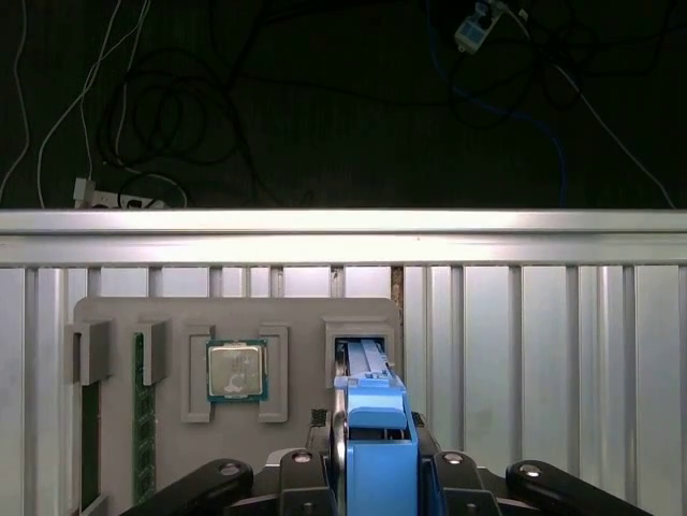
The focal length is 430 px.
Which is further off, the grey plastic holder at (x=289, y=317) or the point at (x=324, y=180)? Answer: The point at (x=324, y=180)
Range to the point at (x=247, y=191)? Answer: 43.6 inches
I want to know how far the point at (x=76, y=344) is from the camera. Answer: 9.7 inches
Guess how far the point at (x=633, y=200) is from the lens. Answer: 45.0 inches
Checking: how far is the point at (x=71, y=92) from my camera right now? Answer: 43.6 inches
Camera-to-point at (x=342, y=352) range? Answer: 8.9 inches
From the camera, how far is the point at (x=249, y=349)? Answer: 10.2 inches
